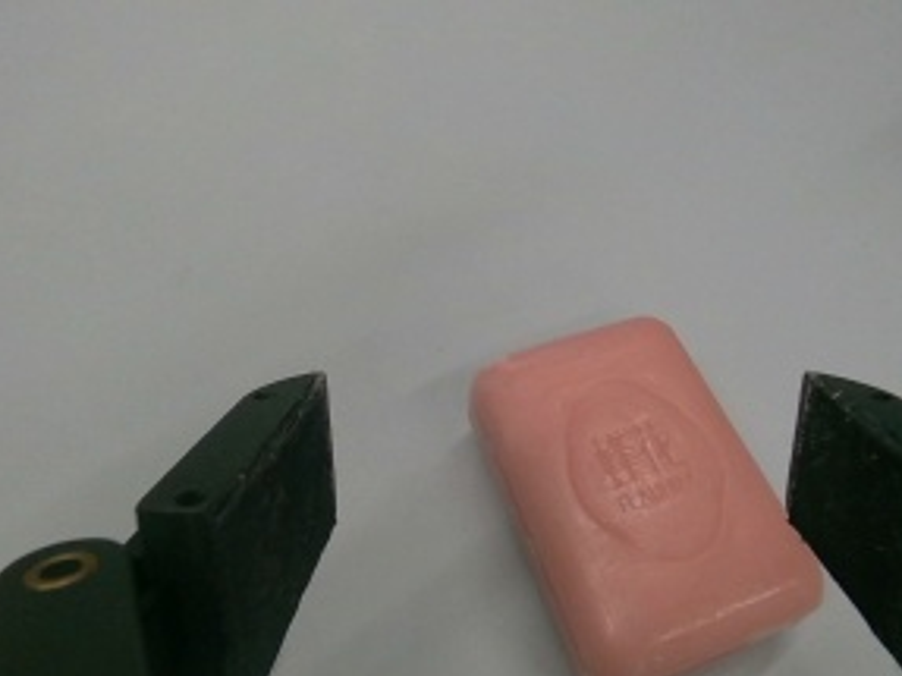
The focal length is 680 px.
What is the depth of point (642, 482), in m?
0.142
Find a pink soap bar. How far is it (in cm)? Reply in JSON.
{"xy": [674, 558], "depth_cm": 13.5}
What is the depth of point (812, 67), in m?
0.268
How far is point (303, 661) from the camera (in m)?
0.147
